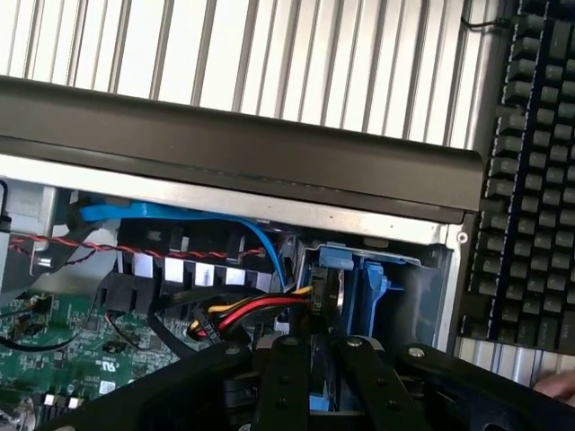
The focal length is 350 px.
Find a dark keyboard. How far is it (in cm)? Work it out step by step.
Location: (517, 303)
Opposite edges: (517, 23), (517, 344)
Span in pixels = 344 − 23 = 321 px
Real span ≈ 28.5 cm
Depth = focal length × real span / span in pixels = 350 × 28.5 / 321 = 31.1 cm
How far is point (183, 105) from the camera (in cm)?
16.6
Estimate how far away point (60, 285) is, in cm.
32.2
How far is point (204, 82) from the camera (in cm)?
34.1
